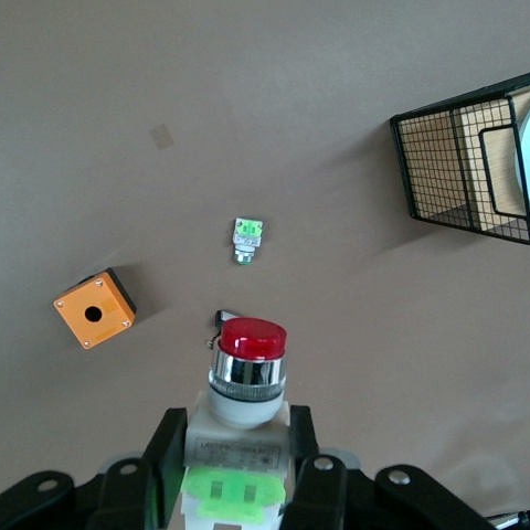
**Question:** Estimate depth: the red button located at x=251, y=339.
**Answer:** Depth: 0.146m.

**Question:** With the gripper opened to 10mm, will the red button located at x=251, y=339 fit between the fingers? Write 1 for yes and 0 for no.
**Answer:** 0

